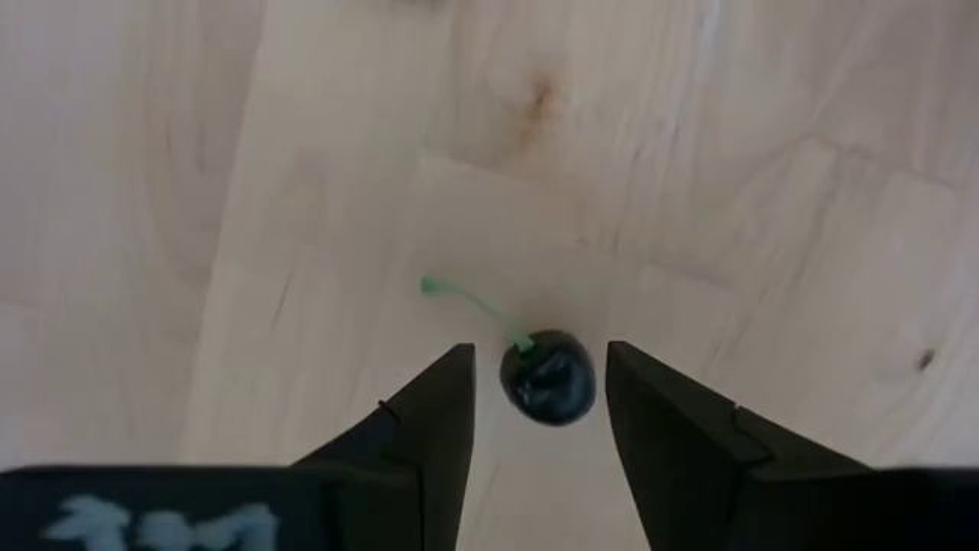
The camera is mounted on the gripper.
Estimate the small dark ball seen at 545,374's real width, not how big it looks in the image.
Probably around 2.2 centimetres.

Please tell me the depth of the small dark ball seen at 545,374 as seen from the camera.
12.0 centimetres.

